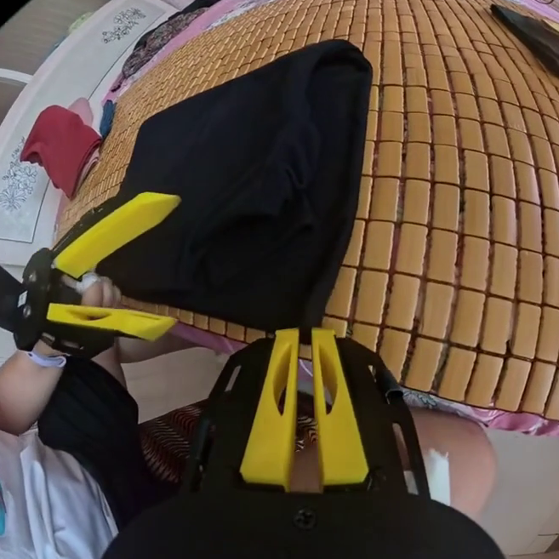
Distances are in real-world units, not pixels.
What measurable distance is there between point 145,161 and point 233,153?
0.234 metres

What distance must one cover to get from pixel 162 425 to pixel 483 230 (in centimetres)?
64.2

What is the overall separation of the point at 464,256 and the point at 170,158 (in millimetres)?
419

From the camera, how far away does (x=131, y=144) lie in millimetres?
535

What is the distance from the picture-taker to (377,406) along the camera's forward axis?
0.219ft

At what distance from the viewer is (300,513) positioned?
3.5 centimetres

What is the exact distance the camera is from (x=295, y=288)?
221mm

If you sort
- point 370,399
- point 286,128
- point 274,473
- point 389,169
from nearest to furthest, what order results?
point 274,473 < point 370,399 < point 389,169 < point 286,128

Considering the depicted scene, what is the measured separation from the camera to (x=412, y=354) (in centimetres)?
16.7

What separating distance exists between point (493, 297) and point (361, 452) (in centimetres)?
17.7

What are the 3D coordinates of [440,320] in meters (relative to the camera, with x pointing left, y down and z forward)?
(-0.128, 0.028, 0.160)

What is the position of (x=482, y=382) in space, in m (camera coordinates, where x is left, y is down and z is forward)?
(-0.161, 0.074, 0.132)

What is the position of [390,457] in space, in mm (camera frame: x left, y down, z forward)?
(-31, 48, 49)

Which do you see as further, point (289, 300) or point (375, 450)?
point (289, 300)

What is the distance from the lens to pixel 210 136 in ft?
1.022

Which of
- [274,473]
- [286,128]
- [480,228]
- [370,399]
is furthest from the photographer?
[286,128]

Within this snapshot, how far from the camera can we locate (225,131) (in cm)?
30.0

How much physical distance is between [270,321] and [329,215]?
0.115 m

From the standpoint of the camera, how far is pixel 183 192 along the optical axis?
12.36 inches

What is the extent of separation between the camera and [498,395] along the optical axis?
12.3 cm

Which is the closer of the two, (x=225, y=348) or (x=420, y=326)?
(x=420, y=326)

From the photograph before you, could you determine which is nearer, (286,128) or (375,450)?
(375,450)

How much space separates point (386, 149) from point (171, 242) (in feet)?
0.900
